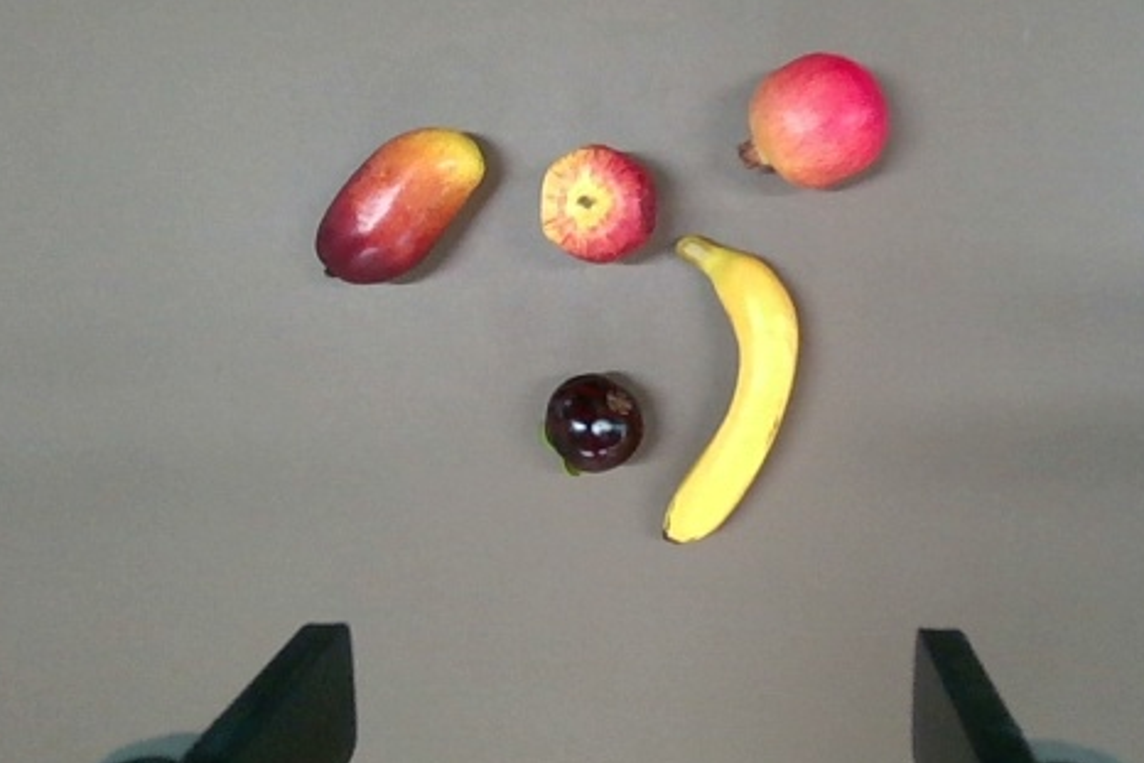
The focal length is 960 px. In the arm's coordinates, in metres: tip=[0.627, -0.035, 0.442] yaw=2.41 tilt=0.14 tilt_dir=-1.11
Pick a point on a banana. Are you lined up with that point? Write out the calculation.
Banana: at (747, 388)
Spot straight below the gripper: (767, 396)
Gap right in the picture ≈ -0.012 m
Gap up in the picture ≈ 0.004 m
Picture right, in the arm's axes = (cos(yaw), sin(yaw)) = (cos(2.41), sin(2.41)) = (-0.744, 0.668)
Picture up, in the arm's axes = (-sin(yaw), cos(yaw)) = (-0.668, -0.744)
Move = gap right × picture right + gap up × picture up = -0.012 × (-0.744, 0.668) + 0.004 × (-0.668, -0.744) = (0.006, -0.011) m
New position = tip + move = (0.627, -0.035) + (0.006, -0.011) = (0.633, -0.046) m
Length of the move = √(0.006² + (-0.011)²) = 0.013 m
Lined up (within 0.02 m)? 0.013 < 0.02, so yes
